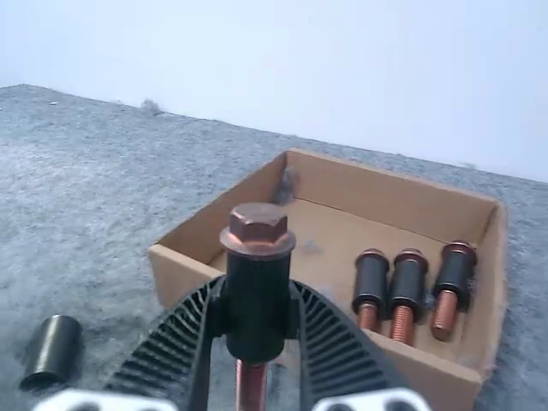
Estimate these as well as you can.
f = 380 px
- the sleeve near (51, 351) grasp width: 0.02 metres
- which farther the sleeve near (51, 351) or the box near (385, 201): The box
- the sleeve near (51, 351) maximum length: 0.03 metres
